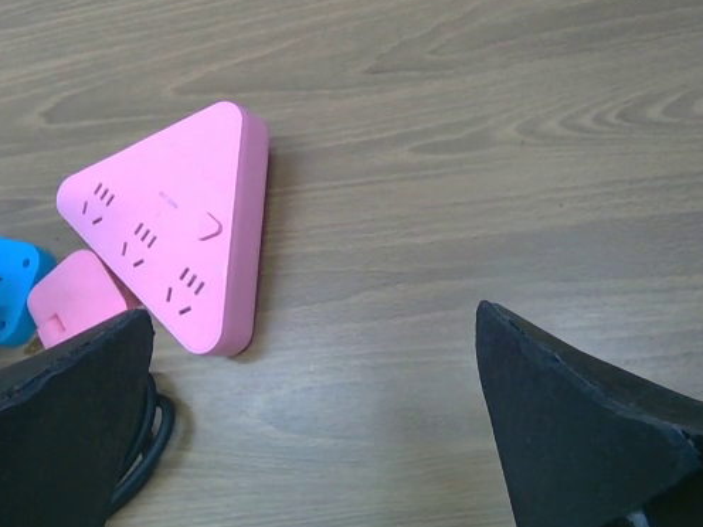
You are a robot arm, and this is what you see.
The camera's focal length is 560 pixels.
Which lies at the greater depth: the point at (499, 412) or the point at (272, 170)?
point at (272, 170)
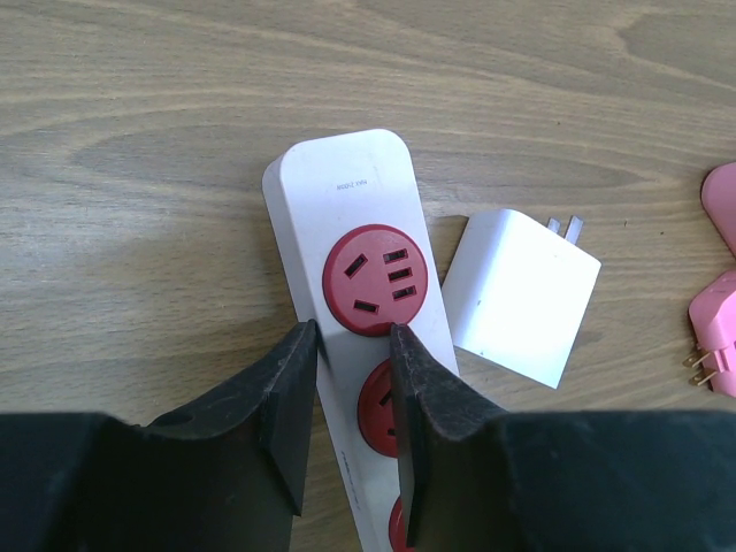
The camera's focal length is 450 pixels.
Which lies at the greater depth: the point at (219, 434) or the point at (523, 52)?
point at (523, 52)
